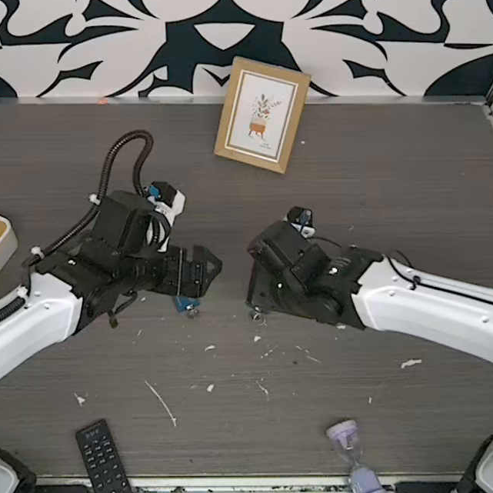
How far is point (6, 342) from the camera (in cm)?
51.6
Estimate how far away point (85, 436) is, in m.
0.803
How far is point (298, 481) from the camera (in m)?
0.791
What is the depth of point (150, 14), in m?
1.129
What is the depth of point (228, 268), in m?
0.833
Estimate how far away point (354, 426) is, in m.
0.802
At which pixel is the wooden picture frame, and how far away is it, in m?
(261, 111), 1.097 m
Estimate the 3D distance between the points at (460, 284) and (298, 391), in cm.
39.5
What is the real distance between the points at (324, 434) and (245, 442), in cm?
11.0
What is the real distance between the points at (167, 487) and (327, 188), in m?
0.577
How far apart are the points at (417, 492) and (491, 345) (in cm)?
38.3
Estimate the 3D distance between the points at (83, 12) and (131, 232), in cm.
59.5
